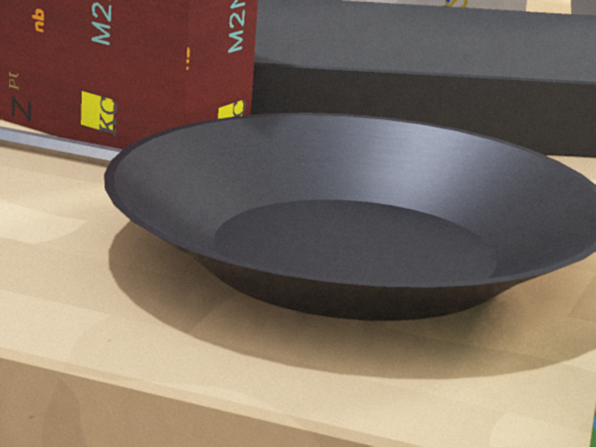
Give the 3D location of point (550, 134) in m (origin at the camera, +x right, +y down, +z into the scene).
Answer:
(0.092, -0.032, 0.655)

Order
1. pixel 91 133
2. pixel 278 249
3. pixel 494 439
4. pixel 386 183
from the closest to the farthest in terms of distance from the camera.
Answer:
1. pixel 494 439
2. pixel 278 249
3. pixel 386 183
4. pixel 91 133

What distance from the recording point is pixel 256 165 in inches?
23.06

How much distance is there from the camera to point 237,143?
0.588 m

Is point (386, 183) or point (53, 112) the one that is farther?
point (53, 112)

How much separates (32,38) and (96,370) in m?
0.205

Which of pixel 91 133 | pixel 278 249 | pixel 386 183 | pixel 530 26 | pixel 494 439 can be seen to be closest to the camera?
pixel 494 439

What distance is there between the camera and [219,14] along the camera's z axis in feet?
1.981

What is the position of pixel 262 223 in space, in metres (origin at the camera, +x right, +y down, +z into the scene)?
(-0.011, 0.000, 0.558)

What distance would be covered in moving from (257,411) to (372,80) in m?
0.225

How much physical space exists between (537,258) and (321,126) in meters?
0.107

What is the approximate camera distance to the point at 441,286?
46.9 cm

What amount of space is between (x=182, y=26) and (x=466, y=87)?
11.4cm

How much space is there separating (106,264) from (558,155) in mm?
203

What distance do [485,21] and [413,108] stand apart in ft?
0.300

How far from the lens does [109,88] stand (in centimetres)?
61.8

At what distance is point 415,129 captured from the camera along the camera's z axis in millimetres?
603

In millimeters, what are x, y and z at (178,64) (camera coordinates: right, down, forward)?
(-40, -53, 598)

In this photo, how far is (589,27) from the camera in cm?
72.8

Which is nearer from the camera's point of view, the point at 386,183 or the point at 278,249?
the point at 278,249

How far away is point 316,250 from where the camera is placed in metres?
0.539

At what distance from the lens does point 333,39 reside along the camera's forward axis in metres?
0.680

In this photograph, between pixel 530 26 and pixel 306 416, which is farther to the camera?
pixel 530 26
